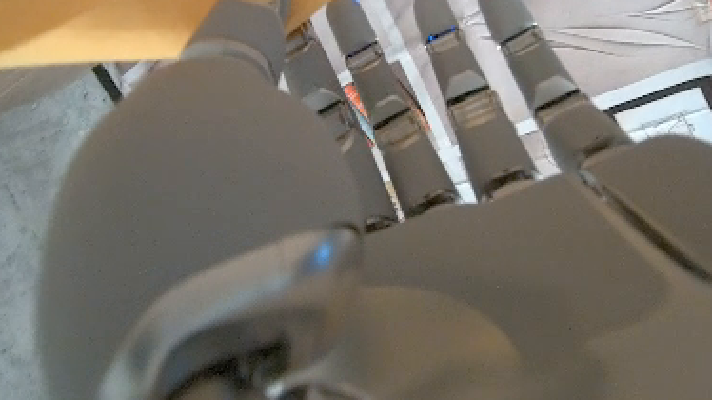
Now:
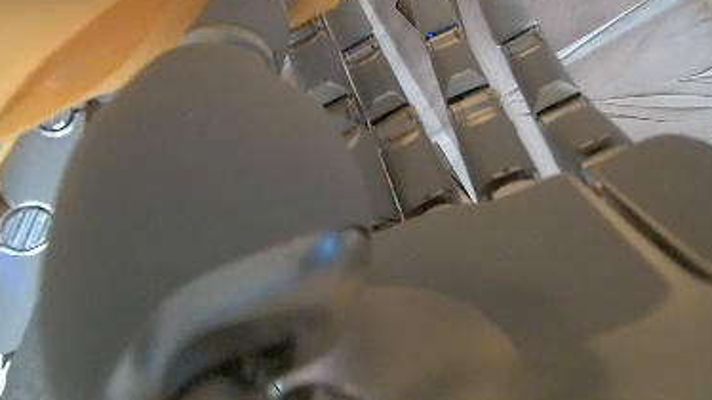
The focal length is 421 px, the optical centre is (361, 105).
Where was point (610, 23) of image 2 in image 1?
out of view
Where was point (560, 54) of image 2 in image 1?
out of view
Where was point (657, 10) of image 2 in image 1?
out of view
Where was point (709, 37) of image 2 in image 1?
out of view
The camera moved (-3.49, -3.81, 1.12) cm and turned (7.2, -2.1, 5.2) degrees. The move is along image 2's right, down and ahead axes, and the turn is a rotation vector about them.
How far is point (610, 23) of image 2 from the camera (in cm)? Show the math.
In image 1: out of view, so can't triangulate
Estimated depth ≈ 45.8 cm
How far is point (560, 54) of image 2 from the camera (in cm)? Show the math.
In image 1: out of view, so can't triangulate
Estimated depth ≈ 47.5 cm
